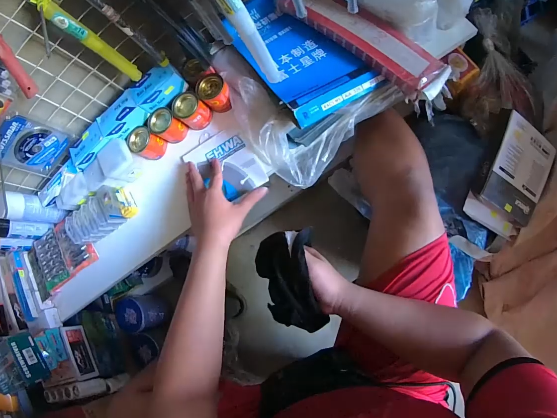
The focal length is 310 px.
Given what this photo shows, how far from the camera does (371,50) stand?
44.5 cm

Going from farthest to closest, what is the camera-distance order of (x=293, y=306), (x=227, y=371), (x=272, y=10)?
(x=227, y=371)
(x=272, y=10)
(x=293, y=306)

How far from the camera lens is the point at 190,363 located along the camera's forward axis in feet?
1.201

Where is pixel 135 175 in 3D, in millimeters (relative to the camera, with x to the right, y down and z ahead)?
(-291, -71, 580)

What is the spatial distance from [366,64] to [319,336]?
0.686 meters

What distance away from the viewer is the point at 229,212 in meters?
0.496

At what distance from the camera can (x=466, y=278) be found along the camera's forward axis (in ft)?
1.743

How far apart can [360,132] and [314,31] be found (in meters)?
0.233

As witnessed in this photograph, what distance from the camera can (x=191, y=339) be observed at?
39.0 centimetres

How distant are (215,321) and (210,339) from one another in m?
0.031

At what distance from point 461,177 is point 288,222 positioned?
0.503m

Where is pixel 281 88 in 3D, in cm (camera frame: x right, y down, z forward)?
(0.9, -19.9, 48.4)

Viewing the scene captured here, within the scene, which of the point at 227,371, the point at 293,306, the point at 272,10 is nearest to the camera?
the point at 293,306

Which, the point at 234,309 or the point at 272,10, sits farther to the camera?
the point at 234,309

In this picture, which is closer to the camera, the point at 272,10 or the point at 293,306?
the point at 293,306

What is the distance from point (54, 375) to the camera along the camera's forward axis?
1.855 feet

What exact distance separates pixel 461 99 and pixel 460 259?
0.334 meters

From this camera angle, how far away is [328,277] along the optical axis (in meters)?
0.427

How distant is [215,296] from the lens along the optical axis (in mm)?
446

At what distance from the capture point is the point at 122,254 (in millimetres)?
638

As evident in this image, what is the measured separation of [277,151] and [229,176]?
0.110 meters

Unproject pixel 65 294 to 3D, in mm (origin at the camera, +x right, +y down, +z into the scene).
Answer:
(-545, 224, 632)

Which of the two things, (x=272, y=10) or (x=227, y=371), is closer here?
(x=272, y=10)
